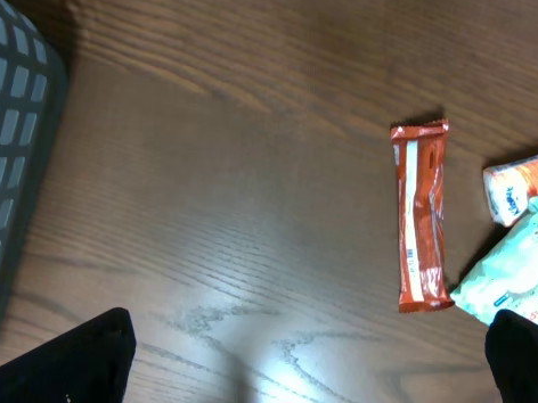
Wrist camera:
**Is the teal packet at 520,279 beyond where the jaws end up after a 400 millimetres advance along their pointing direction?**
no

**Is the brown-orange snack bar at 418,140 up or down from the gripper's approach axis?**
down

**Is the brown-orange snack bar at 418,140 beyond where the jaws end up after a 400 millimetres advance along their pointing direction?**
no

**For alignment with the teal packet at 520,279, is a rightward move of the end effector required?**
yes

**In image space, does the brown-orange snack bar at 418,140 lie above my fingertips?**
yes

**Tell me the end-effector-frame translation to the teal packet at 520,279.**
187 millimetres to the right, 134 millimetres down, 190 millimetres forward

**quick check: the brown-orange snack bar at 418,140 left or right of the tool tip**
right

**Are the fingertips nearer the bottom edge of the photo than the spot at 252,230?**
yes

